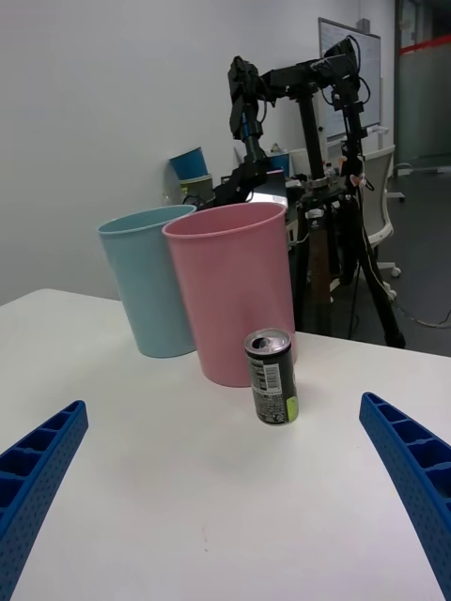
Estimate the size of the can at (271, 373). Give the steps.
Actual size ≈ 11.3 cm
Opposite edges: (266, 329), (277, 425)
Size in pixels = sqrt((277 - 266)^2 + (425 - 329)^2) = 97 px
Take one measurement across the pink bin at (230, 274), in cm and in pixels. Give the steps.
Actual size ≈ 14.1 cm
Opposite edges: (186, 309), (289, 280)
Size in pixels = sqrt((289 - 186)^2 + (309 - 280)^2) = 107 px
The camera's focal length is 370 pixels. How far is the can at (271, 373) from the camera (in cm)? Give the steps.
Depth = focal length * actual size / size in pixels = 370 * 11.3 / 97 = 43.1 cm
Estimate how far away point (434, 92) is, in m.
5.68
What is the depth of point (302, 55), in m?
3.27
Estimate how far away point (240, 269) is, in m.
0.43
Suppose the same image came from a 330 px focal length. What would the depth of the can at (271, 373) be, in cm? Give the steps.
Depth = focal length * actual size / size in pixels = 330 * 11.3 / 97 = 38.4 cm
